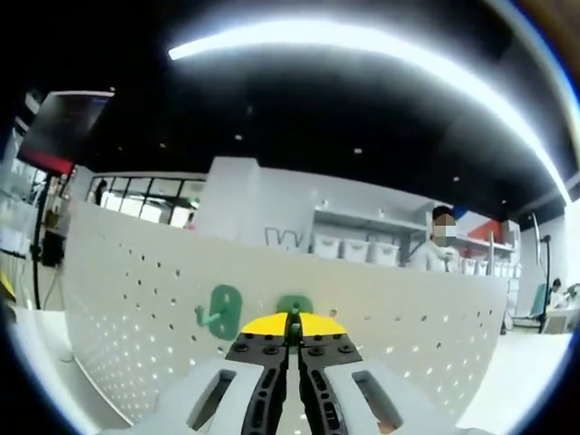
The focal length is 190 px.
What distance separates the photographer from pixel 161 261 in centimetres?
14.2

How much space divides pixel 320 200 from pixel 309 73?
1.47m

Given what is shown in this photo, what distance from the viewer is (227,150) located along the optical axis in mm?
2635

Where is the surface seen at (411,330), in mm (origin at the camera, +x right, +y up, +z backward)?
(92, -83, -111)

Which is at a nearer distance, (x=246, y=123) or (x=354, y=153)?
(x=246, y=123)

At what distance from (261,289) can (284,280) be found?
0.058ft

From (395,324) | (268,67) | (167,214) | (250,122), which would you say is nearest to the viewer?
(395,324)

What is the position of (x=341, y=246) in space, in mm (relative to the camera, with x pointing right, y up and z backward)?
(506, -247, -1985)

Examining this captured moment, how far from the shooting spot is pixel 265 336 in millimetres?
77

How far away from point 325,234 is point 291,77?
6.208 ft

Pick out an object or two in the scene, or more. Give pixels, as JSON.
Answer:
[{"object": "bright strip light", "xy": [362, 40]}]

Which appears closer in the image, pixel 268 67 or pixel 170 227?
pixel 170 227

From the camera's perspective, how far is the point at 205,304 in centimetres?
13.0

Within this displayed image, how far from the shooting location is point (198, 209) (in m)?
2.56

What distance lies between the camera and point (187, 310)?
130 millimetres

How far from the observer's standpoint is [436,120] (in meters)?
1.48

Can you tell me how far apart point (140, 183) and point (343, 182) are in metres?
4.49

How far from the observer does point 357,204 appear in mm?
2617
